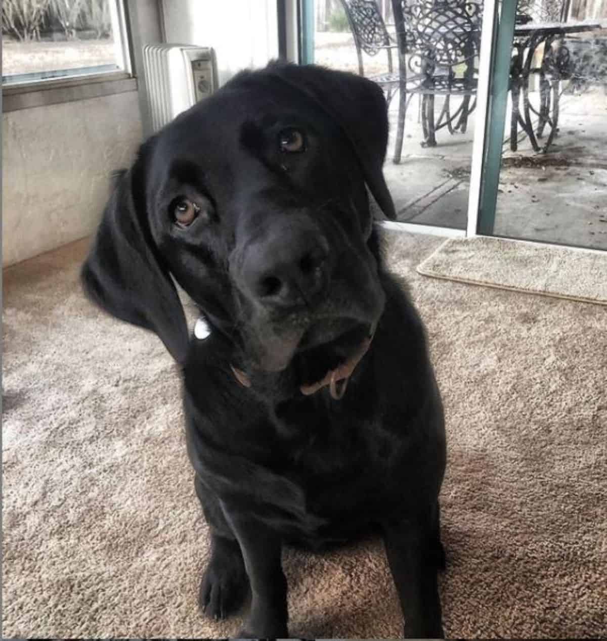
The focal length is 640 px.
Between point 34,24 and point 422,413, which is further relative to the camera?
point 34,24

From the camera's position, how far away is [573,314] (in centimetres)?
201

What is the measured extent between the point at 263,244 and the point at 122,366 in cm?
131

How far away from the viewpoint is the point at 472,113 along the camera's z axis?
2.68 metres

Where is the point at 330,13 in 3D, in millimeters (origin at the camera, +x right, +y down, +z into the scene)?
(116, -1346, 2811)

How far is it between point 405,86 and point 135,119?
1.23 metres

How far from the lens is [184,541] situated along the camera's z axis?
1.27 meters

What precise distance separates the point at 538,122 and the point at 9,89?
6.93 ft

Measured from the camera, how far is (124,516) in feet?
4.38

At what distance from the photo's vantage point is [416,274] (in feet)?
7.73

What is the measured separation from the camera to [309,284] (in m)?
0.69

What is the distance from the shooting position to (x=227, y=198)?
30.2 inches

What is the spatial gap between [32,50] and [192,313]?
2.12m

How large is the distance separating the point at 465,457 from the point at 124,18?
246 centimetres

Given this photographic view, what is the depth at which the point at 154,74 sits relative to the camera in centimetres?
283

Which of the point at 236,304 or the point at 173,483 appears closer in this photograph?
the point at 236,304

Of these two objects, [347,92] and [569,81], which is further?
[569,81]

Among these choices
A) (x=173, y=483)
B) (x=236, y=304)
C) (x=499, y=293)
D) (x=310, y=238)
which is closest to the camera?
(x=310, y=238)

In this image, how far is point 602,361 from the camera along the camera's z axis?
1.76m

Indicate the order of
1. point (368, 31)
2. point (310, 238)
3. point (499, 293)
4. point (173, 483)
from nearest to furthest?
point (310, 238), point (173, 483), point (499, 293), point (368, 31)

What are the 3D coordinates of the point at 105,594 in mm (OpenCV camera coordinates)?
(-360, 499, 1165)

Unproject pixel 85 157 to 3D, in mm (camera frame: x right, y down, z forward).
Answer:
(-943, -703, 2770)

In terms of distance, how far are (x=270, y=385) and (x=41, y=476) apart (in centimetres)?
85
